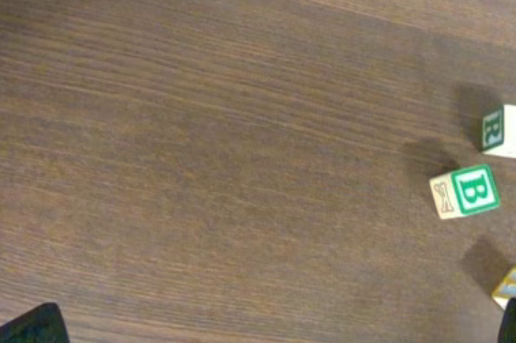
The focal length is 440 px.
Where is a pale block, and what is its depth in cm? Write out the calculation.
Location: (513, 123)
Endpoints: (513, 105), (513, 157)
Size in pixels = 157 - 105 = 52 px
Physical size ≈ 3.7 cm
Distance = focal length * physical size / size in pixels = 440 * 3.7 / 52 = 31.3 cm
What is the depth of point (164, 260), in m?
0.291
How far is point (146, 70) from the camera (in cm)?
31.3
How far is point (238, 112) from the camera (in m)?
0.316
